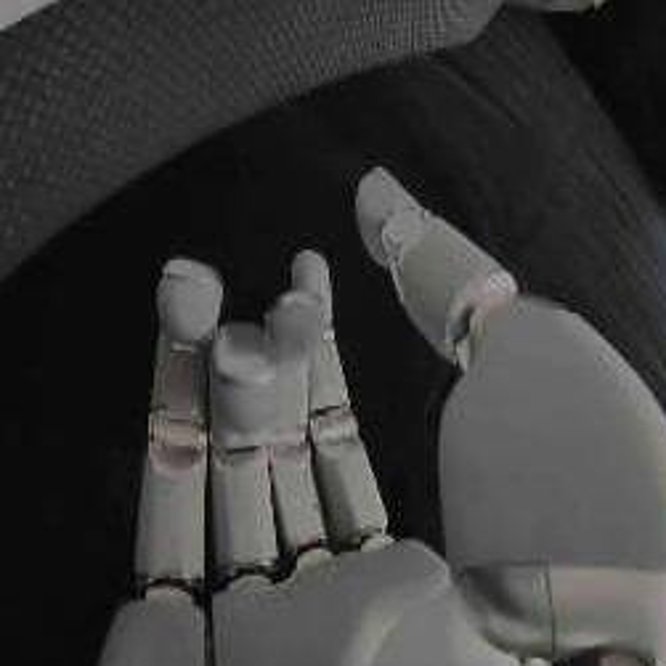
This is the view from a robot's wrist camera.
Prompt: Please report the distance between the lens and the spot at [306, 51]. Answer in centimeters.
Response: Roughly 31.1cm from the viewpoint.

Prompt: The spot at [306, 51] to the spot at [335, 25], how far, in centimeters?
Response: About 3.7cm, straight-line.

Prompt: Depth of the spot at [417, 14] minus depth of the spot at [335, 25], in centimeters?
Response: Around 8.9cm, I think.

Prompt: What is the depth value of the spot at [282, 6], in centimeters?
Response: The depth is 24.1cm.

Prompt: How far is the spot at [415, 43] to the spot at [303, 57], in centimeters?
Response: That's roughly 25.3cm.

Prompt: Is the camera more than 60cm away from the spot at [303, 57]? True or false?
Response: False

